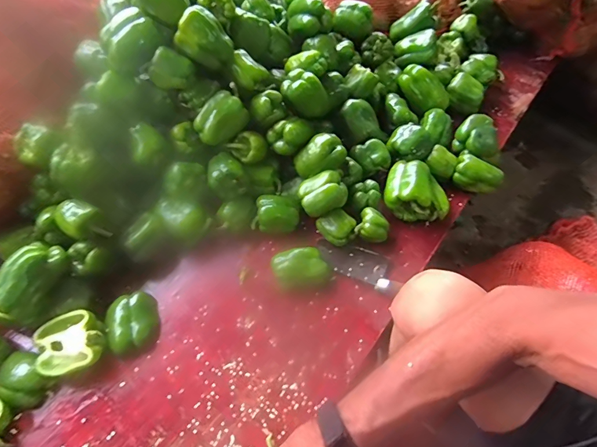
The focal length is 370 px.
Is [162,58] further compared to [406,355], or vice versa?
[162,58]

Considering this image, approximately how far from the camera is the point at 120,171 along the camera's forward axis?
625mm

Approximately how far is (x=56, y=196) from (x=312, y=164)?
435 mm

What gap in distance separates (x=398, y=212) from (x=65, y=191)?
57.3 centimetres

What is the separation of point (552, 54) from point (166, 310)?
47.75 inches

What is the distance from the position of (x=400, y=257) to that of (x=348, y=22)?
542 mm

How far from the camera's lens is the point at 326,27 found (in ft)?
2.38

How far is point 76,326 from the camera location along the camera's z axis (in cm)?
55.6

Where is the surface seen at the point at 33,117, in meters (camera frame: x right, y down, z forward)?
(-0.463, -0.186, 0.648)

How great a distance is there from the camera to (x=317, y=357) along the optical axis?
56.6cm

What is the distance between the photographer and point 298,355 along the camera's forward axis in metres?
0.57

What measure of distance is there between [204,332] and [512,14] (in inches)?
43.00

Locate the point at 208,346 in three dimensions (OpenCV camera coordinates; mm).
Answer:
(-140, 192, 576)

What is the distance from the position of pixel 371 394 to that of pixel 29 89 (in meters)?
0.71

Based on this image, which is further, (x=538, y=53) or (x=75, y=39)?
(x=538, y=53)

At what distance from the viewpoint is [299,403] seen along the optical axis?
1.733 feet

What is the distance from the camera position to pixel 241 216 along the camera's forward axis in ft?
2.19

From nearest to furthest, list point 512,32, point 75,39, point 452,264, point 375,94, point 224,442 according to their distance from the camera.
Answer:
point 224,442 → point 75,39 → point 375,94 → point 452,264 → point 512,32

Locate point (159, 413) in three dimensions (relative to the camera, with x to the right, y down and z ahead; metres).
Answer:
(-0.196, 0.268, 0.522)

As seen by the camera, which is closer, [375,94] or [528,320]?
[528,320]

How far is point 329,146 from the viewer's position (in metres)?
0.65

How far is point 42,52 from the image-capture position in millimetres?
609

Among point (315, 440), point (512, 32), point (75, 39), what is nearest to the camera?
point (315, 440)
